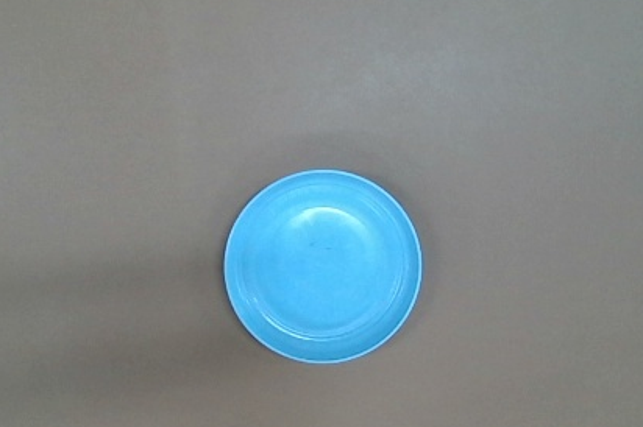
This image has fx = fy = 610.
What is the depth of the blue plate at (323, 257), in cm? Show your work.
True size ≈ 19.6 cm
Opposite edges: (225, 266), (422, 266)
Size in the image = 422 − 225 = 197 px
Depth = focal length × true size ÷ size in the image = 610 × 19.6 ÷ 197 = 60.7 cm
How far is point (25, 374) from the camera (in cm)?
65.5
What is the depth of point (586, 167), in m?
0.602
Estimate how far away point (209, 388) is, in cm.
65.2
